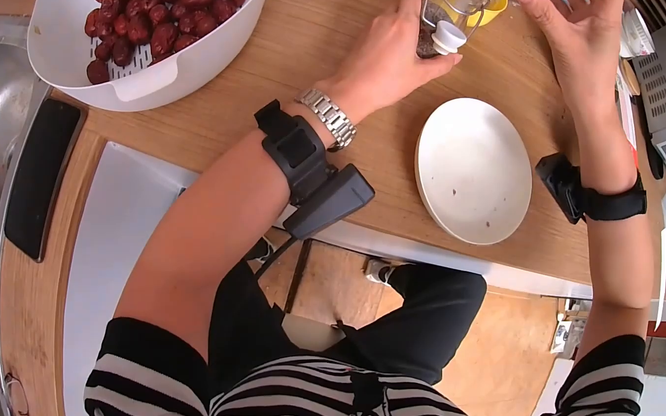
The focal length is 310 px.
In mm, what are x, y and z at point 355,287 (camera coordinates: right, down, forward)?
(78, 272, 1018)

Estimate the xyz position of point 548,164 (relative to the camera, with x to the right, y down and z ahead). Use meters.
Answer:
(0.193, -0.034, 0.220)

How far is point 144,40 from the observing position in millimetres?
225

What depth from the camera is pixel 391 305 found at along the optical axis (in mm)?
1060

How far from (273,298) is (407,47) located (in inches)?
35.35

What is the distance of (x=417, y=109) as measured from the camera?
29.4cm

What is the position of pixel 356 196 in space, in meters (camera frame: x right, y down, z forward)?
(0.017, -0.008, 0.224)

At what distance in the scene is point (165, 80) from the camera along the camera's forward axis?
0.154 meters

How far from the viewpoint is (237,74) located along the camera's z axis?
25.8cm

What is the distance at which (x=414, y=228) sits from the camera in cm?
27.7

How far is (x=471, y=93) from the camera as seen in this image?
31.1cm

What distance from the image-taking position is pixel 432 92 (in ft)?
0.985

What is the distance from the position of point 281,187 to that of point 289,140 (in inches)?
1.37

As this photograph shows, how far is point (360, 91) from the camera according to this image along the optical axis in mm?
209
